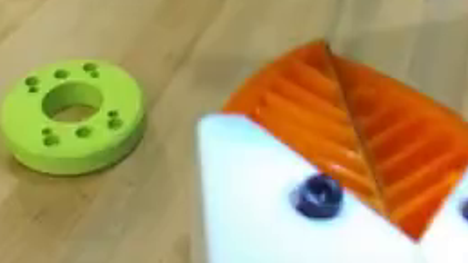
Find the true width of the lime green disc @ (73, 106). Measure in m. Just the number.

0.086

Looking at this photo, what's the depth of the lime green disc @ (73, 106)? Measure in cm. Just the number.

42.6

